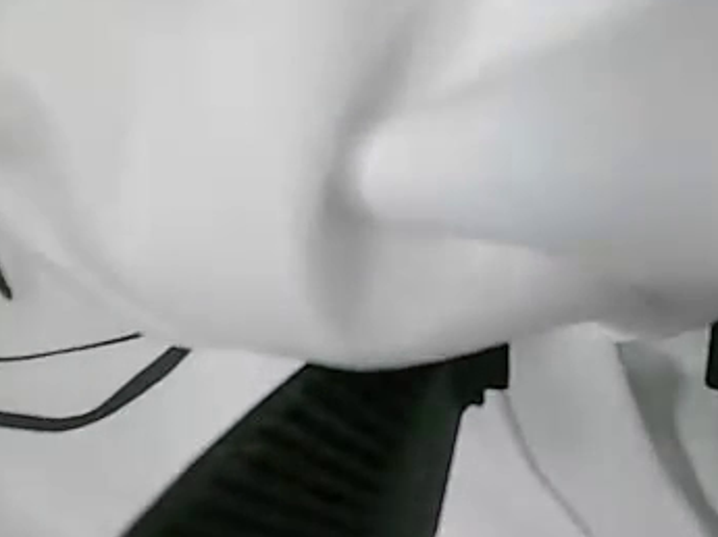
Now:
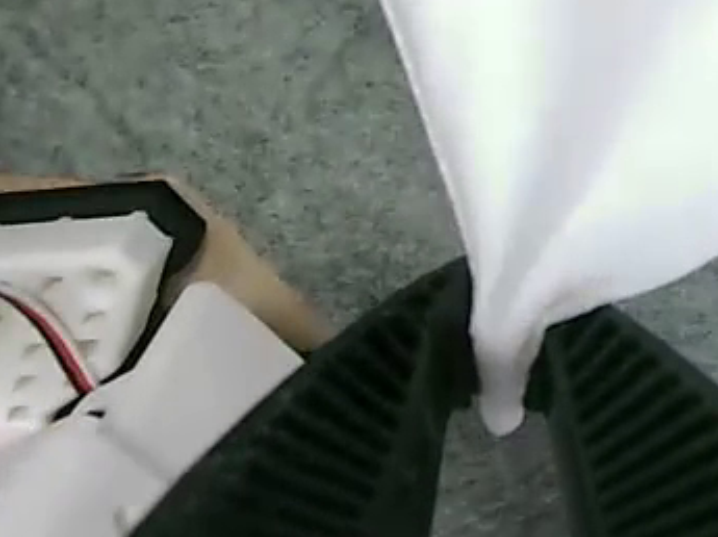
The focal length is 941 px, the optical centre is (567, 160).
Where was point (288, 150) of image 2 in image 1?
out of view
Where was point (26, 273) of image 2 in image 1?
out of view
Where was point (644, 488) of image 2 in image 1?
on the gripper
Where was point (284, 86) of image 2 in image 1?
out of view
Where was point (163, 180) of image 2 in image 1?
out of view
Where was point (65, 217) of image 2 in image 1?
out of view
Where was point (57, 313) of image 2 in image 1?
out of view
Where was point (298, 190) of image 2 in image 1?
out of view
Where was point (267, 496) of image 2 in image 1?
on the gripper
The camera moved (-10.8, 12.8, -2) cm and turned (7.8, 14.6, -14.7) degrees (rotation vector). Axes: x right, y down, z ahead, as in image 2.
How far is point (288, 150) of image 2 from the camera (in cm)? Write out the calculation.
Match in image 1: out of view, so can't triangulate
Estimated depth ≈ 19.0 cm
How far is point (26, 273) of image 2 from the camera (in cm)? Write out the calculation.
Match in image 1: out of view, so can't triangulate
Estimated depth ≈ 18.2 cm
